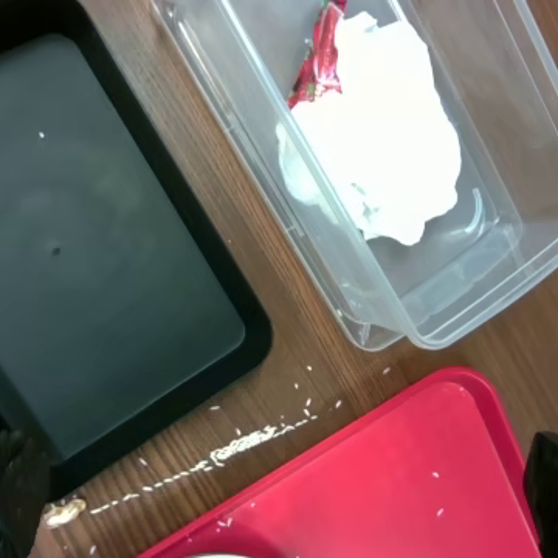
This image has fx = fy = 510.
Query: The gripper needs to line up with the red wrapper; what side-to-side move does that take (cm)? Positive means right.
Result: 2.4
Query: With depth held fixed, what translation aligns the gripper with the red tray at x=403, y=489 (cm)? Positive means right and up.
Result: (9.6, -25.8)
Query: I need the approach-axis distance from the fingertips to the red tray. Measure in cm.
Result: 21.9
Query: Could you estimate how far the red wrapper is from the camera (cm)?
Result: 36.1
